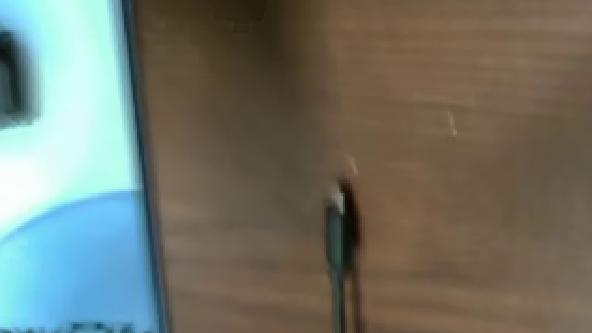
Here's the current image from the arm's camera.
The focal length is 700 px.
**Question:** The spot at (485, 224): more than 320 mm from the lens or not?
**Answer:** No.

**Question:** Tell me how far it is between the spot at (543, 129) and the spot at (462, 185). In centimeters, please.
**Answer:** 3.3 cm.

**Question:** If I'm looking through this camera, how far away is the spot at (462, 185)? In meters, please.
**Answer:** 0.199 m.

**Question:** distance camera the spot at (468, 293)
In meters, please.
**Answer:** 0.214 m.

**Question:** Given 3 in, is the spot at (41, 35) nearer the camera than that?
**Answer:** No.

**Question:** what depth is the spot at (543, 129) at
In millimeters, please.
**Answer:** 174 mm.

